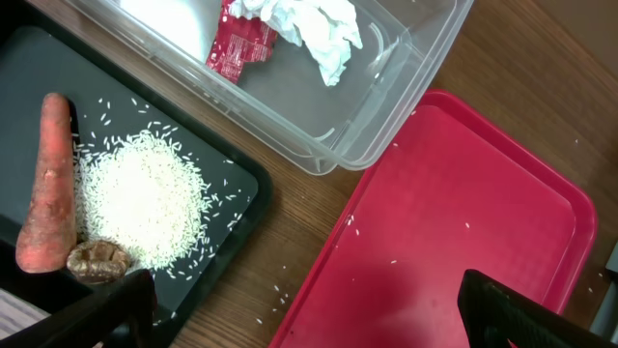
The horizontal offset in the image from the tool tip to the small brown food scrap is 17.2 cm to the left.
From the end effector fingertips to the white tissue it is 26.2 cm.
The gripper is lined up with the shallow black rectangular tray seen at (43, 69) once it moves 23.1 cm to the left and 3.6 cm up.
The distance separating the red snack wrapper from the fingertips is 25.2 cm.
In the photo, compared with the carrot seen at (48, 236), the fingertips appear lower.
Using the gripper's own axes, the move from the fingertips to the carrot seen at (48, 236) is 20.2 cm to the left, 7.6 cm down and 12.3 cm forward.
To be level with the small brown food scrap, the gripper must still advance 12.5 cm.
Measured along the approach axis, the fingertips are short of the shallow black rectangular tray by 21.1 cm.
